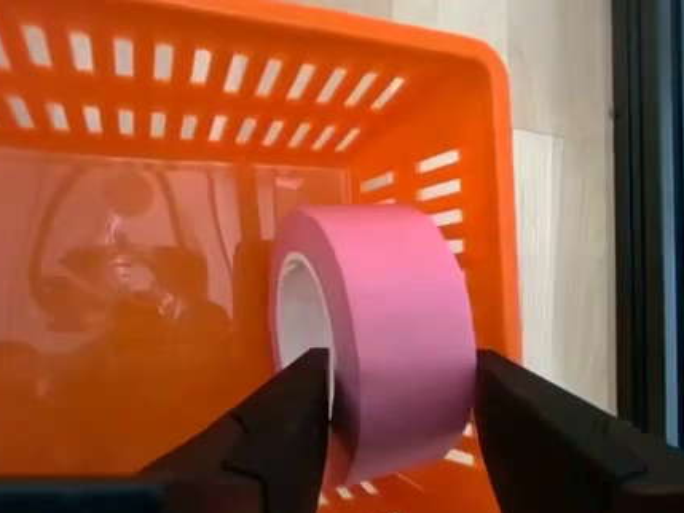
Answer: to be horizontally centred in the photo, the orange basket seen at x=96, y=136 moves right.
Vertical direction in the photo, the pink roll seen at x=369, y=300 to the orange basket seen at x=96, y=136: up.
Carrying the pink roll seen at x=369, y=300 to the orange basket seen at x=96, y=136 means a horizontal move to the left in the frame.
